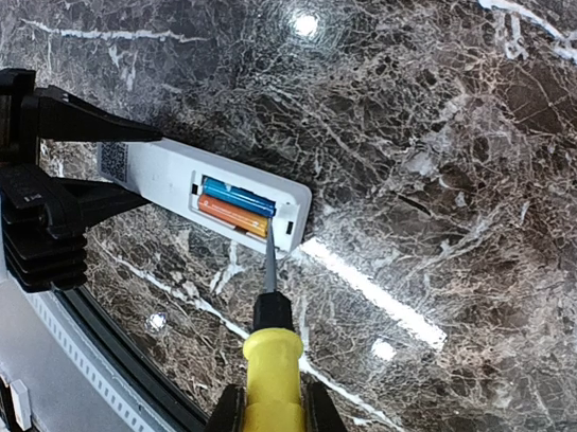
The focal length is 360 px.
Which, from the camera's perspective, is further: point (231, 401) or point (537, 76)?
point (537, 76)

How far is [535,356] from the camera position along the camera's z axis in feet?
0.484

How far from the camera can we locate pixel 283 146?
185 millimetres

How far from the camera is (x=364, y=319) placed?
0.606 ft

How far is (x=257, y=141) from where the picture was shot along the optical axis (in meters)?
0.191

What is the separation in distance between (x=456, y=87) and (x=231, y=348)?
203 mm

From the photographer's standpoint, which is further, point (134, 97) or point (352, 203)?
point (134, 97)

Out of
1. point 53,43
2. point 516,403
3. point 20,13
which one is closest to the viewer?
point 516,403

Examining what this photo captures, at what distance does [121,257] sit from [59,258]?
0.172m

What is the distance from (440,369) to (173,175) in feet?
0.587

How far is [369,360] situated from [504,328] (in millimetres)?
75

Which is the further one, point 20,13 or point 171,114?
point 20,13

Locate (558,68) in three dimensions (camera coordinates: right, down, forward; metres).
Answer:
(0.119, -0.064, 0.120)

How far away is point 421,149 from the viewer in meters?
0.156

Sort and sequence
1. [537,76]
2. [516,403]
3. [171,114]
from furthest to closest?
1. [171,114]
2. [516,403]
3. [537,76]

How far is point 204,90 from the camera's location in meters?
0.198

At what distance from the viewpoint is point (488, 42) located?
131 millimetres

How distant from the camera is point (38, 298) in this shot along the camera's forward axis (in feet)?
1.148

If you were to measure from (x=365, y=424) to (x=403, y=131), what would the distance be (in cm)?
17.2

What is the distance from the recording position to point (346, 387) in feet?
0.650

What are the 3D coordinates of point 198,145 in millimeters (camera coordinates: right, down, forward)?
(-53, -42, 207)

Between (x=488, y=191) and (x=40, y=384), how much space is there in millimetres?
613

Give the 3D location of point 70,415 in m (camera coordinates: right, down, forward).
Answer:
(-0.309, 0.287, 0.401)
